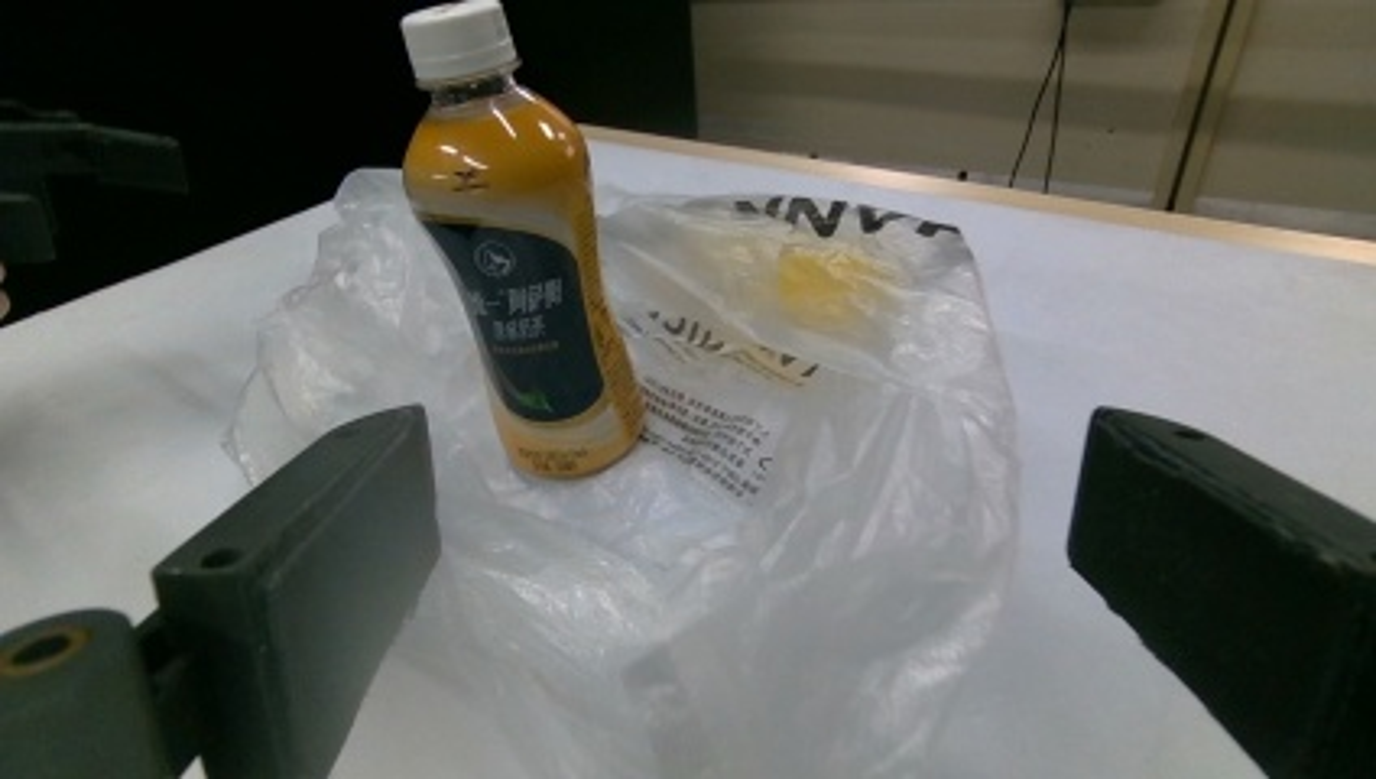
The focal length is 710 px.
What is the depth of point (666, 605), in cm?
22.1
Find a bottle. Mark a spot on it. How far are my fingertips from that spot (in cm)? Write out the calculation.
Where the fingertips would meet: pixel (742, 430), depth ≈ 11.2 cm
Bottle: pixel (520, 258), depth ≈ 22.4 cm
Forward = object depth - fingertip depth = 22.4 - 11.2 = 11.2 cm
Right of the fingertips ≈ -6.1 cm
Down from the fingertips ≈ -4.8 cm
Total distance = √(forward² + right² + down²) = √(11.2² + (-6.1)² + (-4.8)²) = 13.6 cm
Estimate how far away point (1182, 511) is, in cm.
7.4
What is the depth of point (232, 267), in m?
0.502
